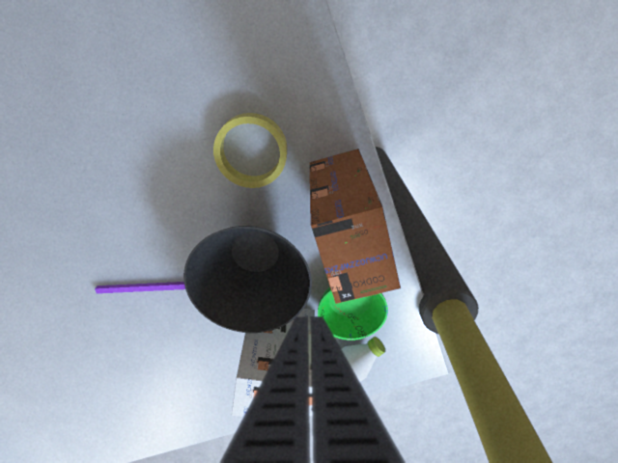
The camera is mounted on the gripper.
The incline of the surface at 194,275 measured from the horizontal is 65 deg.
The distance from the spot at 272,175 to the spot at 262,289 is 176 mm.
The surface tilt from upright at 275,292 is 31 deg.
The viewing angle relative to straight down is 27 deg.
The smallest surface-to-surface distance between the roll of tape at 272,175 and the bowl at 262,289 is 51 mm.
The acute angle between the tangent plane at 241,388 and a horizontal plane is 0 deg.
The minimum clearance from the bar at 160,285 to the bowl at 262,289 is 46 mm.
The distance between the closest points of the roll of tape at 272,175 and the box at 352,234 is 31 mm.
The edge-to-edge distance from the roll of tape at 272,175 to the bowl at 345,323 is 180 mm.
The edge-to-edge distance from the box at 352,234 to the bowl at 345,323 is 85 mm.
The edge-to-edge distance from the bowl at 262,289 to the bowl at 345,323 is 51 mm.
